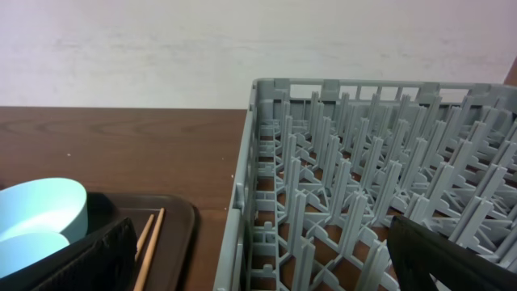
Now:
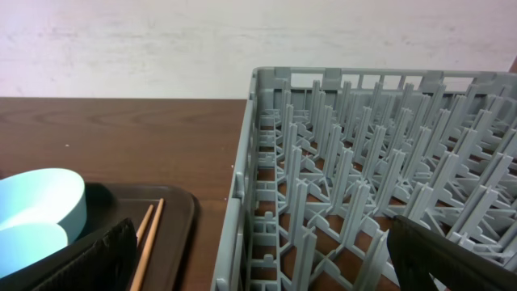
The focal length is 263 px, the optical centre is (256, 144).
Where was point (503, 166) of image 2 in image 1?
[498, 177]
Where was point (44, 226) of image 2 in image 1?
[46, 236]
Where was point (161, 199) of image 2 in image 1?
[161, 208]
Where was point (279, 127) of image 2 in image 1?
[278, 137]
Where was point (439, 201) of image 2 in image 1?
[436, 212]
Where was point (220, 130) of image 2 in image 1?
[221, 140]
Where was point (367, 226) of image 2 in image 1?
[365, 236]
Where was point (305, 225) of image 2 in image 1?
[304, 235]
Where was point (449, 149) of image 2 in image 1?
[446, 160]
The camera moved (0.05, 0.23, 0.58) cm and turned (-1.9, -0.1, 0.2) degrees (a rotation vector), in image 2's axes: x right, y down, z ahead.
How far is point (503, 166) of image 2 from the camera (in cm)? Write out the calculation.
In image 1: (498, 177)
Lens distortion: small
With the camera's turn undone = (498, 177) rotated by (1.9, 0.1, -0.2) degrees = (498, 167)
Parallax in x = 498 - 503 = -5 px, too small to triangulate
Depth ≈ 26.0 cm
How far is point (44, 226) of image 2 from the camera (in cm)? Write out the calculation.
In image 1: (46, 236)
Lens distortion: small
With the camera's turn undone = (46, 236) rotated by (1.9, 0.1, -0.2) degrees = (49, 227)
Parallax in x = 49 - 44 = 5 px, too small to triangulate
Depth ≈ 19.1 cm
